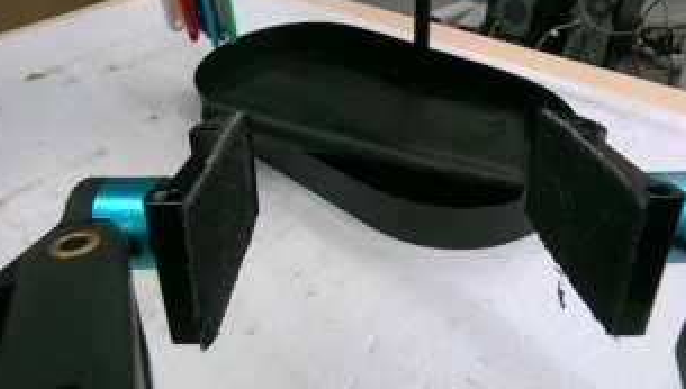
### Which is at less depth: the tray at [372, 201] or the spot at [214, 248]? Use a full sentence.
Weighing the tray at [372, 201] against the spot at [214, 248] for camera distance, the nearer is the spot at [214, 248].

### From the tray at [372, 201], how far is the spot at [642, 52]? Use a full sentence.
The actual distance between the tray at [372, 201] and the spot at [642, 52] is close to 1.822 meters.

### Check whether the distance from the camera to the spot at [621, 178] is below 0.04 meters.
No

### How far does the camera sit from the spot at [257, 291]? Use a full sentence.
In this image, the depth of the spot at [257, 291] is roughly 0.247 meters.

